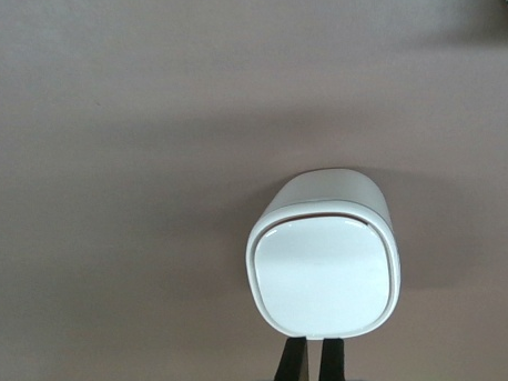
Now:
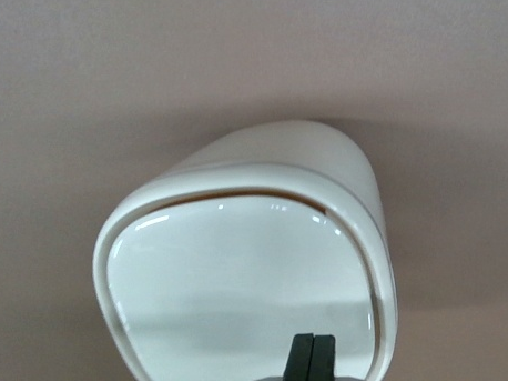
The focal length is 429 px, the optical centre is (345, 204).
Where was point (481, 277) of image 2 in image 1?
[451, 268]
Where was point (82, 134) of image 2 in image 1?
[201, 173]
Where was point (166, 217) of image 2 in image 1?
[291, 227]
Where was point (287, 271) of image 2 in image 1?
[348, 255]
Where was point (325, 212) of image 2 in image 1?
[368, 225]
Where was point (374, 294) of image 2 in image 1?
[390, 273]
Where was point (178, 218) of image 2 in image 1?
[297, 228]
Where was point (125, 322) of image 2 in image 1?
[260, 282]
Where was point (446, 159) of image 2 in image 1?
[429, 194]
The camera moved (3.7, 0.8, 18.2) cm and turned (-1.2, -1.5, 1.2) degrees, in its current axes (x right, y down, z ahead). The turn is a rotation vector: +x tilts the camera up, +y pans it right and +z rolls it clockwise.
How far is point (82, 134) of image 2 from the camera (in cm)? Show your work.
Match in image 1: (201, 173)
Lens distortion: small
Without the rotation = (201, 173) rotated by (1.2, 1.5, -1.2) degrees = (212, 167)
Shift in x = 212 − 82 = 130 px
Pixels from centre = 212 − 345 = -133 px
Depth = (focal length × move right − pixels from centre × move ahead) / shift = (429 × 3.7 − (-133) × 18.2) / 130 = (1587.3 − (-2420.6)) / 130 = 4007.9 / 130 = 30.8 cm
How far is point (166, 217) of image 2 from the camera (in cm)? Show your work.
Match in image 1: (291, 227)
Lens distortion: small
Without the rotation = (291, 227) rotated by (1.2, 1.5, -1.2) degrees = (303, 219)
Shift in x = 303 − 166 = 137 px
Pixels from centre = 303 − 345 = -42 px
Depth = (focal length × move right − pixels from centre × move ahead) / shift = (429 × 3.7 − (-42) × 18.2) / 137 = (1587.3 − (-764.4)) / 137 = 2351.7 / 137 = 17.2 cm
